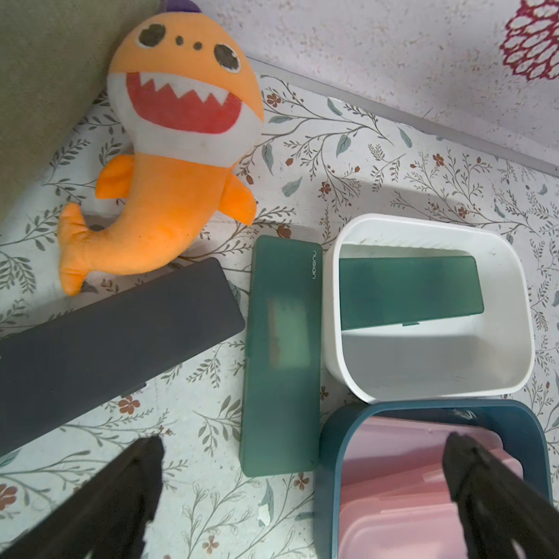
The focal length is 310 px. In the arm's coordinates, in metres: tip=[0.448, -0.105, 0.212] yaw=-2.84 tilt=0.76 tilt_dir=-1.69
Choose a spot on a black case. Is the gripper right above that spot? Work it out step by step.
Black case: pixel (81, 357)
Going straight down, the gripper lands at: (231, 385)
Offset right in the picture ≈ -0.111 m
Offset up in the picture ≈ 0.024 m
Picture right, in the arm's axes = (cos(yaw), sin(yaw)) = (cos(-2.84), sin(-2.84)) = (-0.955, -0.297)
Picture up, in the arm's axes = (-sin(yaw), cos(yaw)) = (0.297, -0.955)
Move = offset right × picture right + offset up × picture up = -0.111 × (-0.955, -0.297) + 0.024 × (0.297, -0.955) = (0.113, 0.010) m
Goal = tip + move = (0.448, -0.105) + (0.113, 0.010) = (0.561, -0.095) m
Distance to move = √(0.113² + 0.010²) = 0.113 m
Lined up (within 0.02 m)? 0.113 ≥ 0.02, so no
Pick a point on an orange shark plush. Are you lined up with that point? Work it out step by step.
Orange shark plush: pixel (173, 145)
Going straight down, the gripper lands at: (231, 385)
Offset right in the picture ≈ -0.059 m
Offset up in the picture ≈ 0.164 m
Picture right, in the arm's axes = (cos(yaw), sin(yaw)) = (cos(-2.84), sin(-2.84)) = (-0.955, -0.297)
Picture up, in the arm's axes = (-sin(yaw), cos(yaw)) = (0.297, -0.955)
Move = offset right × picture right + offset up × picture up = -0.059 × (-0.955, -0.297) + 0.164 × (0.297, -0.955) = (0.105, -0.139) m
Goal = tip + move = (0.448, -0.105) + (0.105, -0.139) = (0.553, -0.244) m
Distance to move = √(0.105² + (-0.139)²) = 0.174 m
Lined up (within 0.02 m)? 0.174 ≥ 0.02, so no
